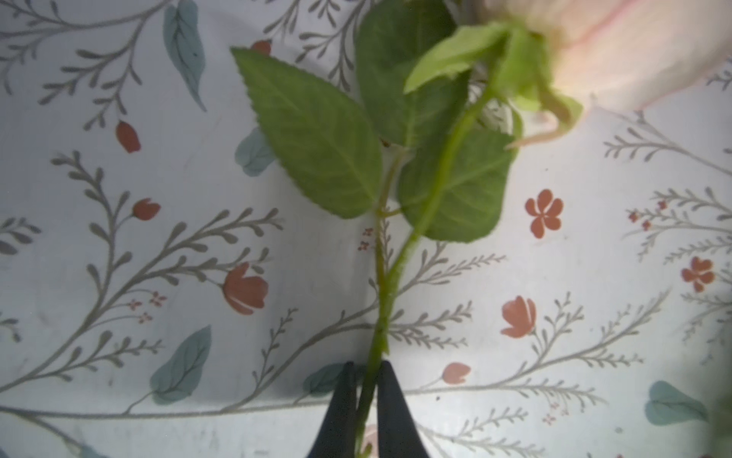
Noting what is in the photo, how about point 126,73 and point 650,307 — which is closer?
point 126,73

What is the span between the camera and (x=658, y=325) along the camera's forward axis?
4.24 inches

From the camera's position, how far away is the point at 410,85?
0.077 meters

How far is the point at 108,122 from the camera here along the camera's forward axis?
87mm

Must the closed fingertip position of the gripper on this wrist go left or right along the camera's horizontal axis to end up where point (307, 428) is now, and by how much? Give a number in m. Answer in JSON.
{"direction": "left", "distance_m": 0.022}

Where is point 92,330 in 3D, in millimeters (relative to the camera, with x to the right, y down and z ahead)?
(-96, 33, 90)

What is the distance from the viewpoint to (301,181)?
0.284ft

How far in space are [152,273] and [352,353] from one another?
0.077 m

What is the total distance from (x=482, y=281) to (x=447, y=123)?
57 mm

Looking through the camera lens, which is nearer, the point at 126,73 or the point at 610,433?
the point at 126,73

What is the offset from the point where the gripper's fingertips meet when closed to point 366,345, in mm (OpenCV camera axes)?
(1, -10, 4)

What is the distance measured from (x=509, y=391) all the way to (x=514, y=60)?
111 mm

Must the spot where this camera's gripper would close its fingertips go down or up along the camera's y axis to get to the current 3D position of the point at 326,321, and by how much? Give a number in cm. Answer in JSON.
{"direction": "up", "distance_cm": 1.9}

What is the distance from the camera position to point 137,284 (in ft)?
0.296

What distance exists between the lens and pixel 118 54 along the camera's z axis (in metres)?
0.086

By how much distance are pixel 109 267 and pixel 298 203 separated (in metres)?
0.068

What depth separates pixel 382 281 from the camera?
3.82 inches

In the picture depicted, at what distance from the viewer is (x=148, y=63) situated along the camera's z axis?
87mm

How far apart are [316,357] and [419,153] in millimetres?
80

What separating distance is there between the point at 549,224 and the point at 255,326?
11.9cm

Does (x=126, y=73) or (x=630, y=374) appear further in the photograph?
(x=630, y=374)

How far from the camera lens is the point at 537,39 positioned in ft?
0.221

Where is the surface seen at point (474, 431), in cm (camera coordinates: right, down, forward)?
(4.4, 7.6, 10.3)

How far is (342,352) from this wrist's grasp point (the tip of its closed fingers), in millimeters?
11

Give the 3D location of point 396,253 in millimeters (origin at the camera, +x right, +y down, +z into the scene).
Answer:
(11, 9, 97)
